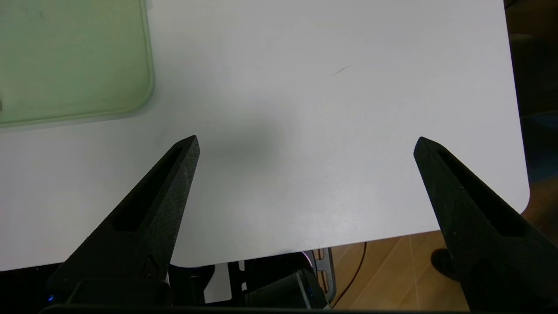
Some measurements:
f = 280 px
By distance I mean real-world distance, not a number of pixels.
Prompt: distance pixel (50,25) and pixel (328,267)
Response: 449 mm

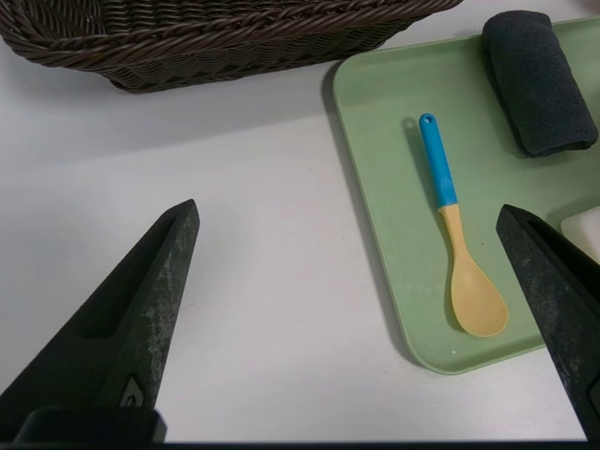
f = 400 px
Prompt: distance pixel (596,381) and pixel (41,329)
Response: 321 mm

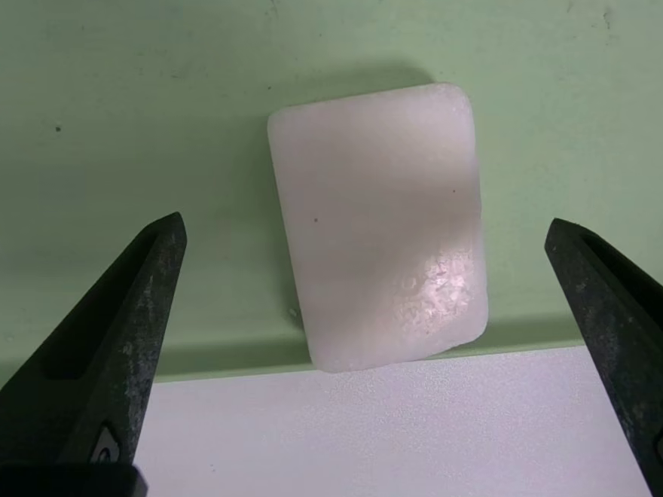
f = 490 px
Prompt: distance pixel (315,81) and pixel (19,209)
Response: 106 mm

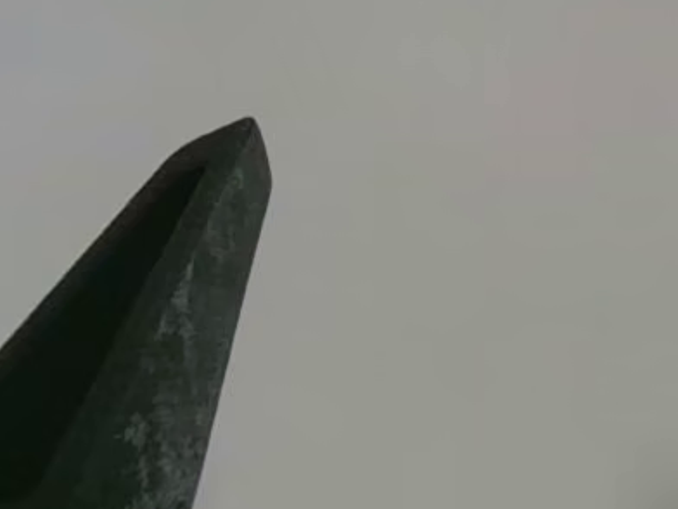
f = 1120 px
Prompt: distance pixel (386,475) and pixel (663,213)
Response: 88 mm

